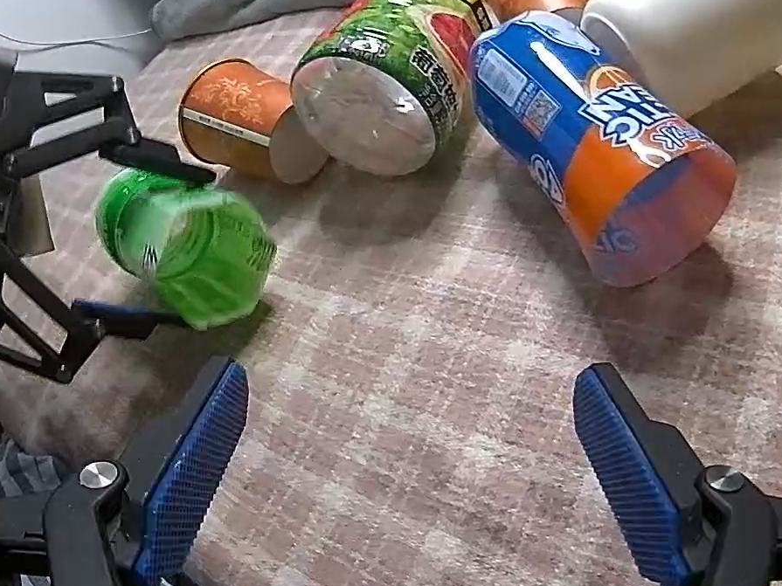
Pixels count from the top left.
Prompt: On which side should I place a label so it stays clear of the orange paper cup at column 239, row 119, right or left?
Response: Right.

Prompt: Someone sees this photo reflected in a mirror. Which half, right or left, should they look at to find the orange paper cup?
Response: Right.

